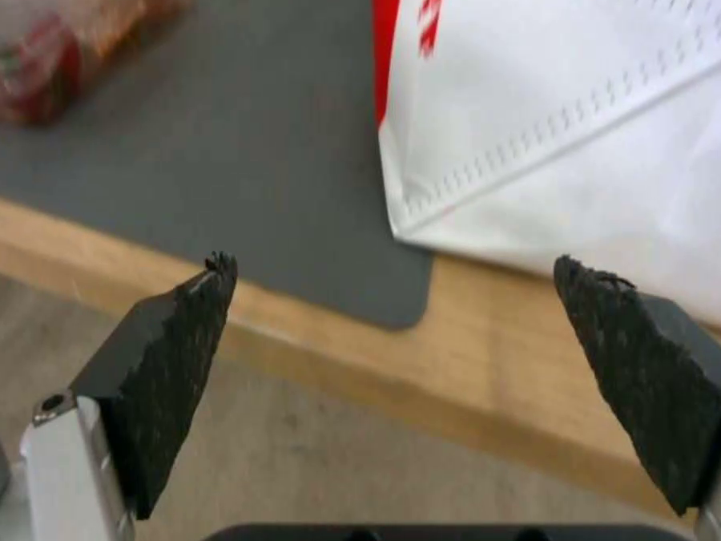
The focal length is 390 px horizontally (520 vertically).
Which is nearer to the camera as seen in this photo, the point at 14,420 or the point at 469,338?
the point at 469,338

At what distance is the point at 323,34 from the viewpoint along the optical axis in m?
0.326

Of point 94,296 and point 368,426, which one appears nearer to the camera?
point 94,296

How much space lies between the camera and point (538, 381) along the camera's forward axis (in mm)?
159

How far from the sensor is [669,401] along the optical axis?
0.080 metres

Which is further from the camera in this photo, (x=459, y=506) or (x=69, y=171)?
(x=459, y=506)

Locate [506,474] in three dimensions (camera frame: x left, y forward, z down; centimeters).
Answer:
(-32.1, 84.8, 33.5)

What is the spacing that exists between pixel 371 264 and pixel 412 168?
3.9cm

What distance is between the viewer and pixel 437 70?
0.508 feet

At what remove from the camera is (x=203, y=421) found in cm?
81.0

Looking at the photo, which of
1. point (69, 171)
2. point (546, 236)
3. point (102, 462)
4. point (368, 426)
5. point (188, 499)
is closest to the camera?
point (102, 462)

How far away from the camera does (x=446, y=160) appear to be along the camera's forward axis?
170mm

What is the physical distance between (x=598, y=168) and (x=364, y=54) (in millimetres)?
213

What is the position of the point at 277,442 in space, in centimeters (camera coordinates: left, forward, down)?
(17.0, 80.4, 26.6)

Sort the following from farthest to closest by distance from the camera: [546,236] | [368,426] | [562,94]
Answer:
[368,426] → [546,236] → [562,94]

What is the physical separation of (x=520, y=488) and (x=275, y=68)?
82.5 cm

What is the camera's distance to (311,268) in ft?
0.603

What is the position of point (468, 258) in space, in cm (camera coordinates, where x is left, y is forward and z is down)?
(-5.3, 19.1, -0.4)

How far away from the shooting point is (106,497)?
2.55 inches

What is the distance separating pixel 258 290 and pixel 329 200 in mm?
60

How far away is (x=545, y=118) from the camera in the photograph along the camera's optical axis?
14.7 cm

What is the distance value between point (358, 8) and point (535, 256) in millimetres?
275

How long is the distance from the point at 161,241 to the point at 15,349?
0.943 metres
